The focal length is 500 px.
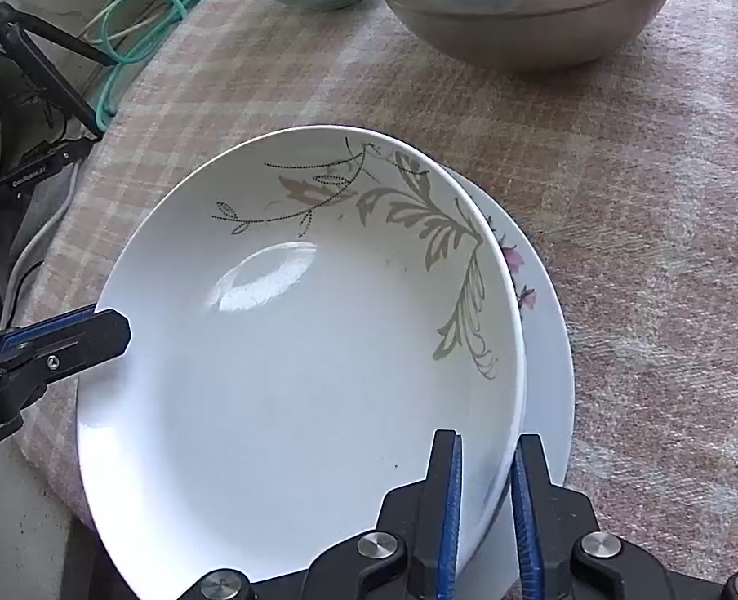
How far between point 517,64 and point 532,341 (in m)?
0.117

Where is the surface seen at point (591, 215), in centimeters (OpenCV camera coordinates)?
(8.3, -3.3, 17.5)

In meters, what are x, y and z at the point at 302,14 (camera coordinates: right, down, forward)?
(-0.054, -0.193, 0.304)

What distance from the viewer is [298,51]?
0.287 meters

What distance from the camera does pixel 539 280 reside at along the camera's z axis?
15.1 cm

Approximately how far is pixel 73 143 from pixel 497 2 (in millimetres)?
429

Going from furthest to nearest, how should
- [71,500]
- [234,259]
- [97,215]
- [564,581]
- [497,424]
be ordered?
[97,215] → [71,500] → [234,259] → [497,424] → [564,581]

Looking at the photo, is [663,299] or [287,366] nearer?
[663,299]

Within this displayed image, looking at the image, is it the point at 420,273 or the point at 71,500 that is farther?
the point at 71,500

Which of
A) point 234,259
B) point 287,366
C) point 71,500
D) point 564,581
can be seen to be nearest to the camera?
point 564,581

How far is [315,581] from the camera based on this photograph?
0.226ft

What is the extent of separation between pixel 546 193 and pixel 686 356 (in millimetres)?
83

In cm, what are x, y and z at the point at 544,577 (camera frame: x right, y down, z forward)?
(2.6, 4.4, 6.8)

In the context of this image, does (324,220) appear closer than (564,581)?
No

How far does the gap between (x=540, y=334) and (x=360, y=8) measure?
0.245 meters

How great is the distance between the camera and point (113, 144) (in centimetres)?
34.8

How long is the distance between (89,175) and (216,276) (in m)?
0.228

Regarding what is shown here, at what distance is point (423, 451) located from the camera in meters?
0.148

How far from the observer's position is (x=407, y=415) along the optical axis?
0.509ft

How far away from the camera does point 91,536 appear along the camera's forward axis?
24.0 centimetres

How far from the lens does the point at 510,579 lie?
12.4cm

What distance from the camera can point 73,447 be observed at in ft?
0.871

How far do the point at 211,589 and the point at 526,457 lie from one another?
0.070 meters
